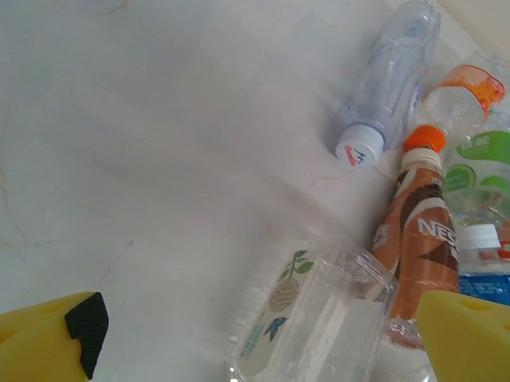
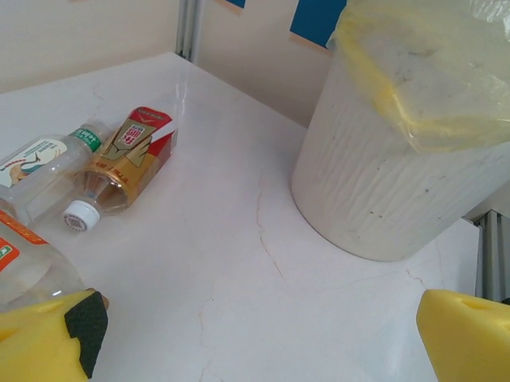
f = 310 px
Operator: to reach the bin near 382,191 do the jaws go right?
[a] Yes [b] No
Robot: [a] Yes
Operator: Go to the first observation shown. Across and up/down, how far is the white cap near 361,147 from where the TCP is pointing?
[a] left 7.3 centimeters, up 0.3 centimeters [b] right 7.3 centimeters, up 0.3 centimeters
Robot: [b] right 7.3 centimeters, up 0.3 centimeters
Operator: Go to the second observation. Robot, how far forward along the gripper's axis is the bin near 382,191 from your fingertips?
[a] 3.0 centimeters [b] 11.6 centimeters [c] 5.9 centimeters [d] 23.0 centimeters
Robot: [d] 23.0 centimeters
